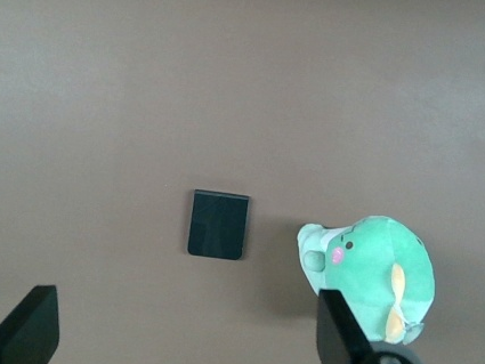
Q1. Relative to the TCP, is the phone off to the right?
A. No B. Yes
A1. B. Yes

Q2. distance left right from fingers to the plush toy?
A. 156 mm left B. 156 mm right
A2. B. 156 mm right

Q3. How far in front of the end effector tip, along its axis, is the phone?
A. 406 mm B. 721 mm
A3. A. 406 mm

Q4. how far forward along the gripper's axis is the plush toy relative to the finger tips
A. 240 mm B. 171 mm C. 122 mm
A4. A. 240 mm

